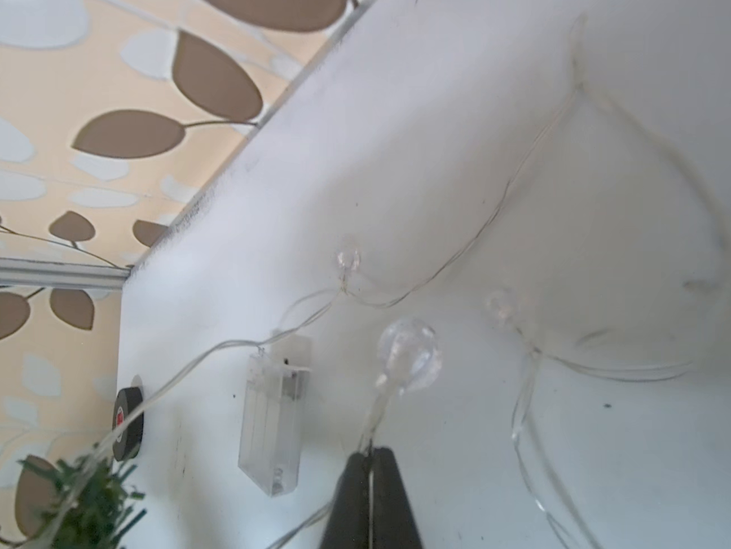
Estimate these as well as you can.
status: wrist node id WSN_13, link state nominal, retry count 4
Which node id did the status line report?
The reported node id is WSN_13.
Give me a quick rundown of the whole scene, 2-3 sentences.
A string of thin clear wire with small transparent bulbs is spread over a white surface, with a clear plastic case among it. A round black item and some green artificial-looking foliage sit near the left side, by a patterned beige wall. A dark pointed gripper tip shows at the bottom.
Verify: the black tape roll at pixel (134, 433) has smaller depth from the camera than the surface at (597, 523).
Nope
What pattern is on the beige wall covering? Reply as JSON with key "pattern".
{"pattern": "leaves"}
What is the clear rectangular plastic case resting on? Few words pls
the white surface
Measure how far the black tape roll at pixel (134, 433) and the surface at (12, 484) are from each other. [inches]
10.7 in
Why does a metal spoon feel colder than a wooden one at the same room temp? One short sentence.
Metal conducts heat away from your hand faster than wood does.
